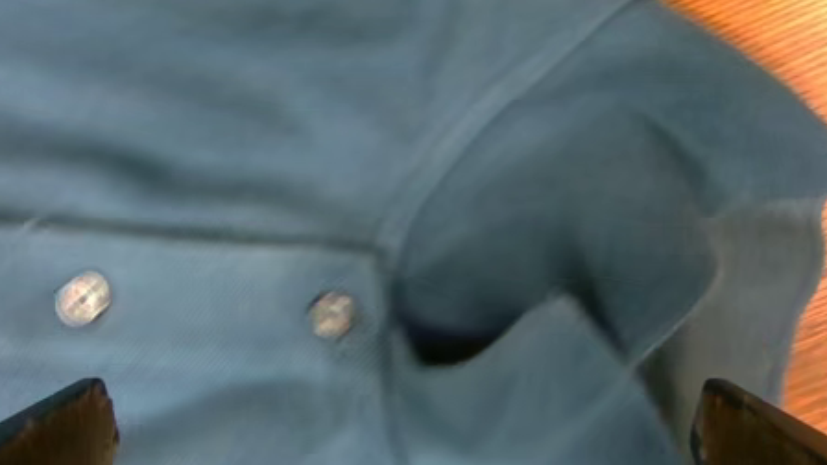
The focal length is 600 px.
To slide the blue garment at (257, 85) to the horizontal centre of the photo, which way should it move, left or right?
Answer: right
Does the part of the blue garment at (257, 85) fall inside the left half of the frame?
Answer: yes
